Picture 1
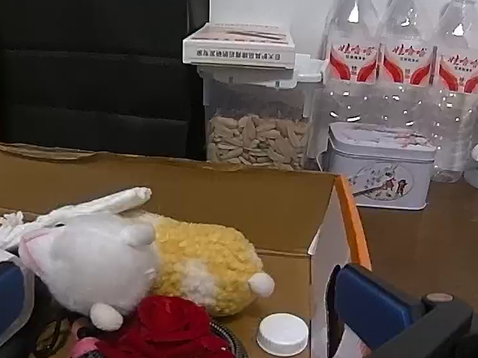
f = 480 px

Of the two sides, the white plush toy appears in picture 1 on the left.
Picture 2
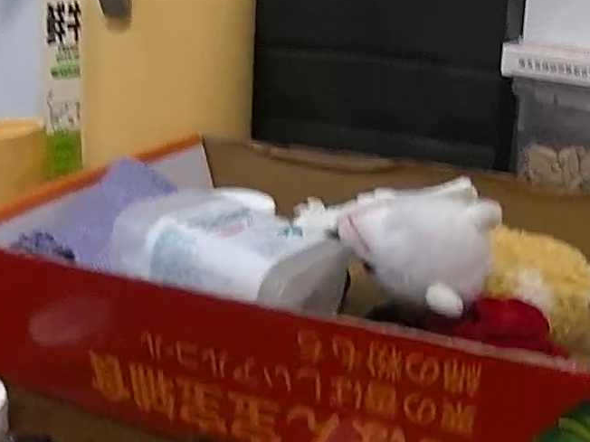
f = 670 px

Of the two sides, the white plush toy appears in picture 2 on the right.
